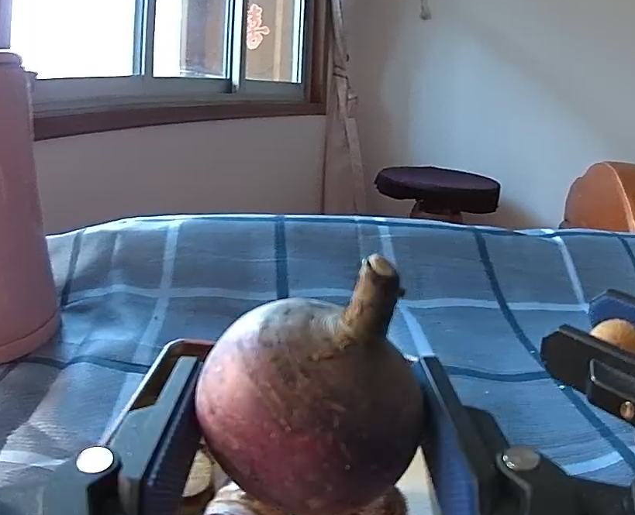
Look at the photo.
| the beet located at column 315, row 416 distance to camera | 8.2 centimetres |
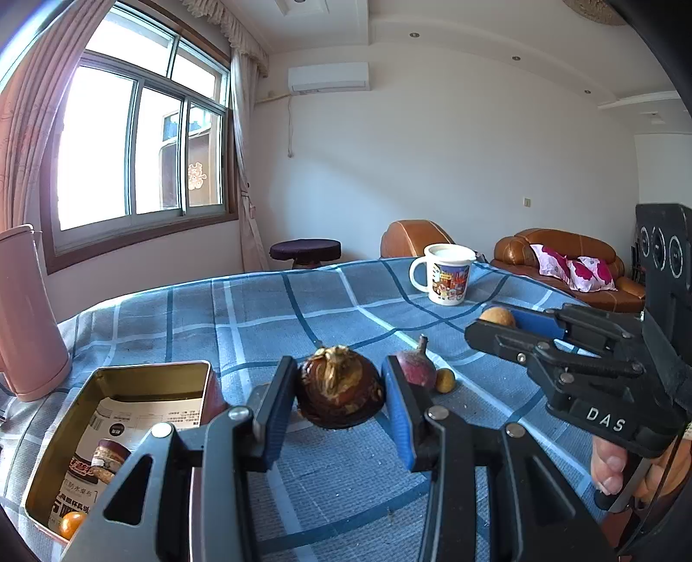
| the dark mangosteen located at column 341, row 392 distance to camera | 10.0 centimetres |
